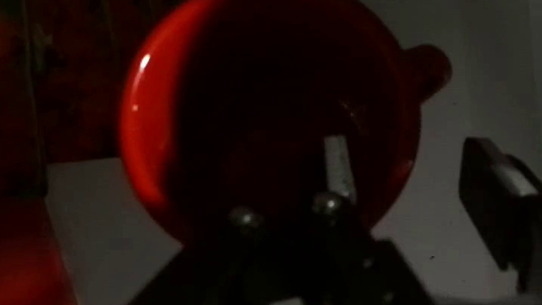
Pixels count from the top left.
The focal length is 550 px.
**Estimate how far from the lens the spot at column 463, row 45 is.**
About 23.9 centimetres

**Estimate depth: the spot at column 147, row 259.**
About 31.8 centimetres

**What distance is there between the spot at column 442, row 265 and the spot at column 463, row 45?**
About 11.6 centimetres

